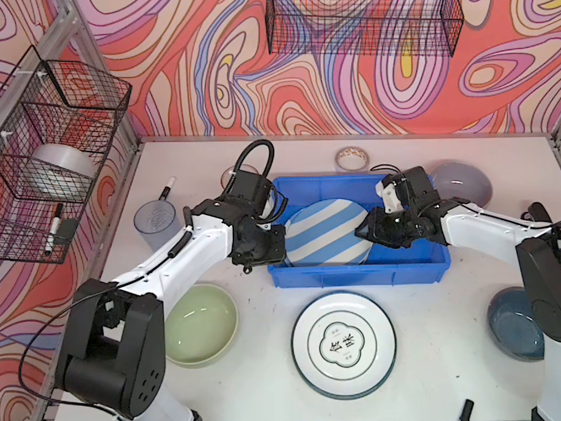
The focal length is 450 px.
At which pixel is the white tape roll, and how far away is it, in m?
(52, 169), 0.706 m
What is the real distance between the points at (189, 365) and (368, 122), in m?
0.77
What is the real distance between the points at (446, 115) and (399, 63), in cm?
22.1
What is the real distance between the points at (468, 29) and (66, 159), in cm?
88.1
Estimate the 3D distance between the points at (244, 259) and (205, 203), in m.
0.19
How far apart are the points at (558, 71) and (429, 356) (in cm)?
78.5
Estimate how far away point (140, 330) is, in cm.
44.5
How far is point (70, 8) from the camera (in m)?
0.95
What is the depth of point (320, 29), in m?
1.05
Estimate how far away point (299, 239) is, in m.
1.00
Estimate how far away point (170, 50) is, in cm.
107.1
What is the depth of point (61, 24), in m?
0.94
